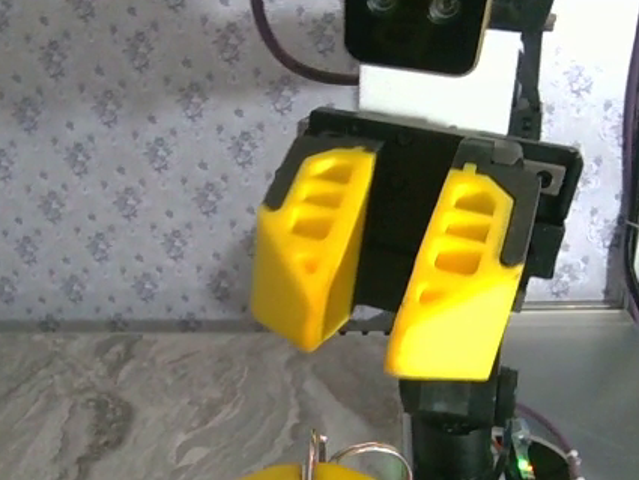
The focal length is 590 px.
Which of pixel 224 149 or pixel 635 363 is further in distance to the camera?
pixel 224 149

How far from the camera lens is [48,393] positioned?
0.674m

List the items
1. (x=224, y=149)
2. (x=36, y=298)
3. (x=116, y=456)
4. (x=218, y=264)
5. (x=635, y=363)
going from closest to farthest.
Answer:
(x=116, y=456) → (x=635, y=363) → (x=224, y=149) → (x=218, y=264) → (x=36, y=298)

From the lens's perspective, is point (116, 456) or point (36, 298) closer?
point (116, 456)

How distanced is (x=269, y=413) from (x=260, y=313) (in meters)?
0.487

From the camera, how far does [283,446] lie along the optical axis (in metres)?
0.567

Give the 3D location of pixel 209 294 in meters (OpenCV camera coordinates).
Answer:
(-0.161, 0.079, 0.852)

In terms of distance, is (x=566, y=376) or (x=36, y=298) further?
(x=36, y=298)

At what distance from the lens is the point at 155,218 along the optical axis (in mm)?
817

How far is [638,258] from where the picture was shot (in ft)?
2.374

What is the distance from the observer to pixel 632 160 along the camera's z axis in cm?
69.3

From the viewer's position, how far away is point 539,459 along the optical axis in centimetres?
53.4

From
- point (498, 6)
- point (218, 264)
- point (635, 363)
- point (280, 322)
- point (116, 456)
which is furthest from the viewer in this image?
point (218, 264)

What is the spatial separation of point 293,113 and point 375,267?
0.562m

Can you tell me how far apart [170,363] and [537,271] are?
0.593m

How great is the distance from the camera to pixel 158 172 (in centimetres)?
79.2

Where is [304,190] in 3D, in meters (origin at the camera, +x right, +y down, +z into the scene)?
(-0.004, -0.014, 0.166)

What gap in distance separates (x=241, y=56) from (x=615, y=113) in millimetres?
444

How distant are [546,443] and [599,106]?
392 millimetres

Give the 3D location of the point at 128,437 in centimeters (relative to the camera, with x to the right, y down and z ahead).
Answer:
(-19.9, 20.5, 59.3)

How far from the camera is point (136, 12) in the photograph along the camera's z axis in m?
0.719

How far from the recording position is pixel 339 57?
0.717m

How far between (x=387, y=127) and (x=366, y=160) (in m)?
0.025
